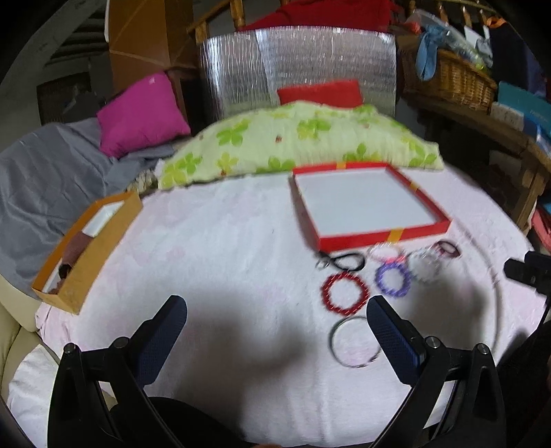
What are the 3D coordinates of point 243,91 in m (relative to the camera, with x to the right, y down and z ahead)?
(-0.164, -0.748, 0.899)

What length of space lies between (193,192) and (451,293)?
1.943ft

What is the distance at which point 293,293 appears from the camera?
0.863ft

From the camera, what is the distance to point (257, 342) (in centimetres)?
21.9

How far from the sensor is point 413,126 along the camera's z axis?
0.889 metres

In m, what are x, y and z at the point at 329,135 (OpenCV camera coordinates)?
(0.143, -0.269, 0.504)

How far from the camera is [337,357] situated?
0.194 meters

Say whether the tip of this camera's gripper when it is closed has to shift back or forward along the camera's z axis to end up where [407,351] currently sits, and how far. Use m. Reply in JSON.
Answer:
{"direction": "back", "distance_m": 0.070}

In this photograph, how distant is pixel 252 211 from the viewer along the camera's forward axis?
1.356 ft

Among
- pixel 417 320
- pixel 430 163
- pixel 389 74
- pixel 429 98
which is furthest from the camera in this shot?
pixel 389 74

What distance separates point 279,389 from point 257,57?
1.205 meters

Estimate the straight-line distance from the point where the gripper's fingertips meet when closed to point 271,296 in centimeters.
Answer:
13.9

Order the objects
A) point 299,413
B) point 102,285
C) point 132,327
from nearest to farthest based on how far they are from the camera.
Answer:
point 299,413
point 132,327
point 102,285

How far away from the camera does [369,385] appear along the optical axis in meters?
0.164

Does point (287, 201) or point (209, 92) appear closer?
point (287, 201)

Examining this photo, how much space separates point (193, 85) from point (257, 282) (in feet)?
3.548

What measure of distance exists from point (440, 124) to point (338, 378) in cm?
136.5

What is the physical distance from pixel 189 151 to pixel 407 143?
2.151ft

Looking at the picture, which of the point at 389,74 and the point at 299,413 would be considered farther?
the point at 389,74

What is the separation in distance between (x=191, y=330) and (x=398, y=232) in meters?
0.326

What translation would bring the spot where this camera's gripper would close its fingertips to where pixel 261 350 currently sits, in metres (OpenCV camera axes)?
(-0.016, 0.092, 0.080)

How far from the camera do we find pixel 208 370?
0.636ft

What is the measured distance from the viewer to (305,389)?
6.81 inches

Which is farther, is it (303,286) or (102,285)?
(102,285)

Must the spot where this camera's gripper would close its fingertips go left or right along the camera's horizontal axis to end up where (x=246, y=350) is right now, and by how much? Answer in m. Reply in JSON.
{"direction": "left", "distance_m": 0.032}

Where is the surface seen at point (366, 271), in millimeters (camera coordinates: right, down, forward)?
(126, 48, 271)

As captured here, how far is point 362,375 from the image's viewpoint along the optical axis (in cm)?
17.5
